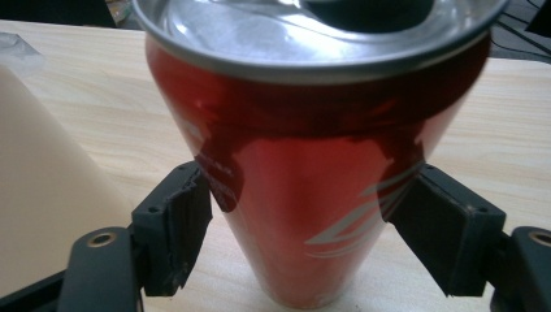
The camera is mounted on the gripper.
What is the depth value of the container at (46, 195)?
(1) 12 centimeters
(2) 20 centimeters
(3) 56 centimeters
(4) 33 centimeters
(1) 12 centimeters
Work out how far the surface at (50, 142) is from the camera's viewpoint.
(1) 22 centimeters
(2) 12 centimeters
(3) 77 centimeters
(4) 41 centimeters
(2) 12 centimeters
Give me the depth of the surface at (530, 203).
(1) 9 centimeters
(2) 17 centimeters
(2) 17 centimeters
